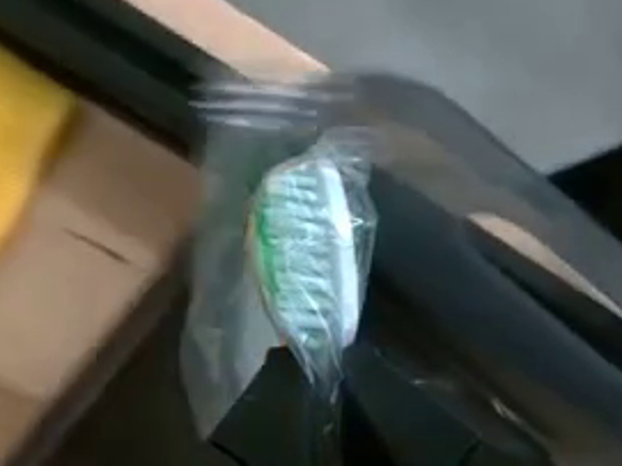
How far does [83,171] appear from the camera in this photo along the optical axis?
17.5 cm

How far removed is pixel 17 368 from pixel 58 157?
0.051 m

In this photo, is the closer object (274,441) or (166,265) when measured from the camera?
(274,441)

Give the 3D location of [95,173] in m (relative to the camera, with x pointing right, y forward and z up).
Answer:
(-0.052, 0.176, 0.014)

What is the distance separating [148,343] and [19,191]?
0.154 feet

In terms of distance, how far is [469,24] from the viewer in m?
1.185

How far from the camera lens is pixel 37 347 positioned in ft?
0.549

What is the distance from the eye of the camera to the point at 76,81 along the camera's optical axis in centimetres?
17.2

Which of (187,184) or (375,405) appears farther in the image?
(187,184)

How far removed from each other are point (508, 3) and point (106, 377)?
3.854 ft

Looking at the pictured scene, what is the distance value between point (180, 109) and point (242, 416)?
4.11 inches

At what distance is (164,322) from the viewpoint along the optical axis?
0.579 ft

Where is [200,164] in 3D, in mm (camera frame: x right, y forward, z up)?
(-28, 182, 17)

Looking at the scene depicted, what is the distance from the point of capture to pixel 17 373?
0.165 m

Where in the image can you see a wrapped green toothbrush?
(301, 258)

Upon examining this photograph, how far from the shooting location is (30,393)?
16.6cm

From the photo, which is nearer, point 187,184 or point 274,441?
point 274,441

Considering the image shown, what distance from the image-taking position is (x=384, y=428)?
0.077m
